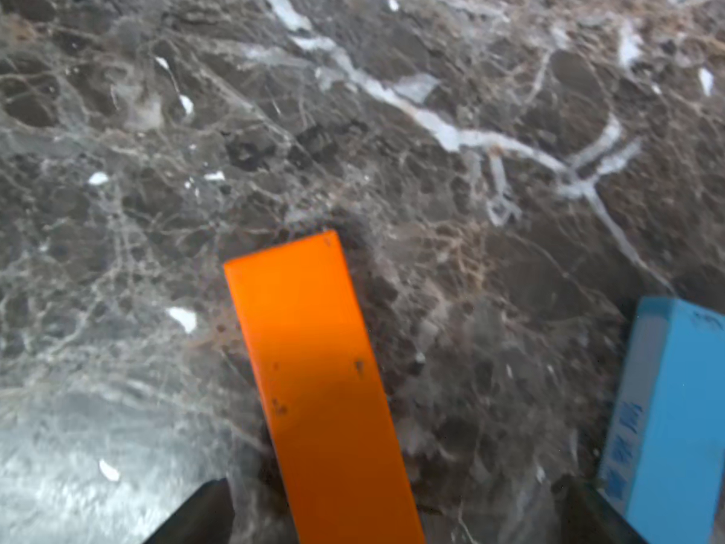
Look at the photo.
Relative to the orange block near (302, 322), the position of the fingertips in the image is lower.
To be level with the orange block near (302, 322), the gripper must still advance 2.2 centimetres.
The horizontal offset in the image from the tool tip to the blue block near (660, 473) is 7.4 centimetres right.
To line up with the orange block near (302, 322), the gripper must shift left.
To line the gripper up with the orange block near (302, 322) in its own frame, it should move 2.3 centimetres left and 3.2 centimetres up.
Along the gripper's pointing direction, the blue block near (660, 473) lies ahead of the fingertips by 1.6 centimetres.
